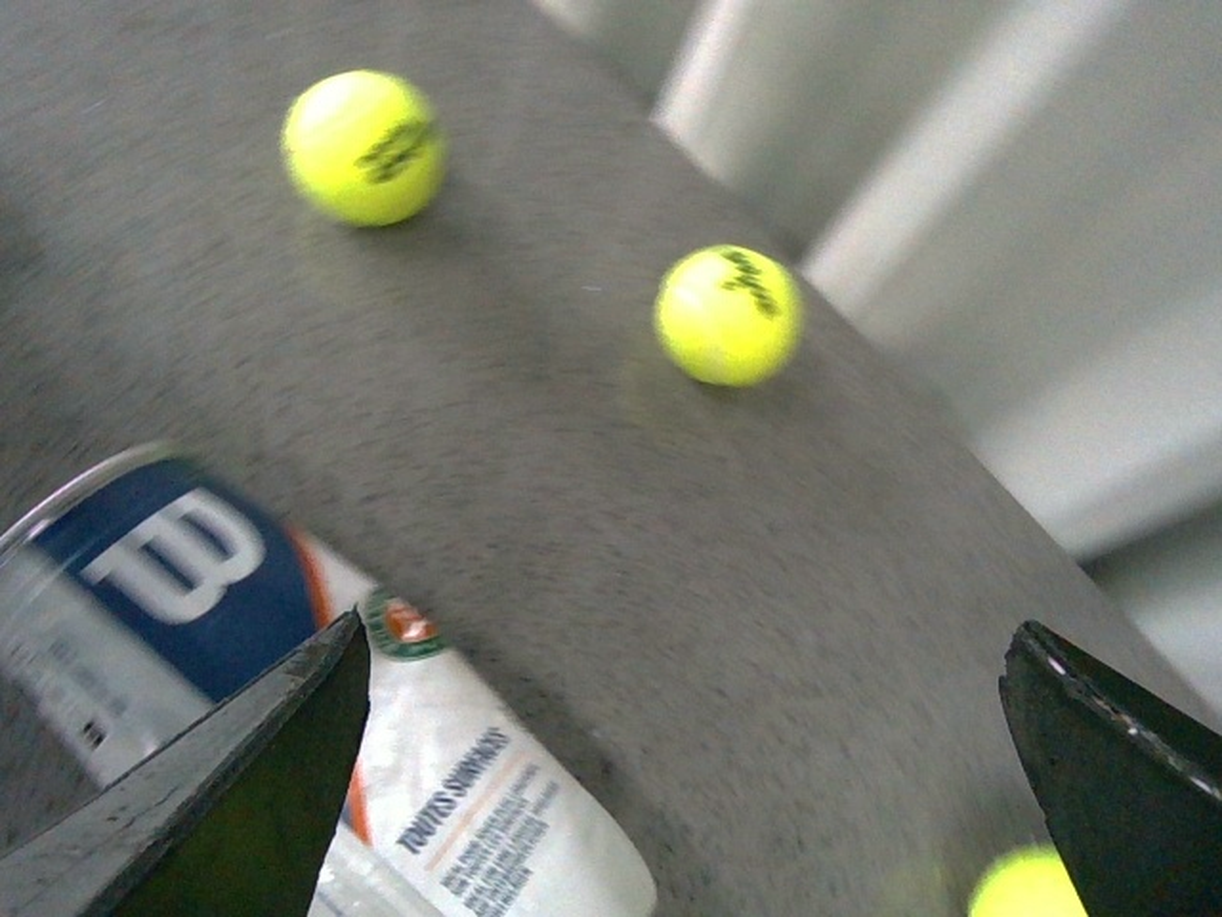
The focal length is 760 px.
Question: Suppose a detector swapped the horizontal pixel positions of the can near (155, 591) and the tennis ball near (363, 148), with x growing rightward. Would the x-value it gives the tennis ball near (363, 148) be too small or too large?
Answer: too small

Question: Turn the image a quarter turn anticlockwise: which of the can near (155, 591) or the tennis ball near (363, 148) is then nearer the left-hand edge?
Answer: the tennis ball

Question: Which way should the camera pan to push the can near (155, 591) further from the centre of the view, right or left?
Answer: right

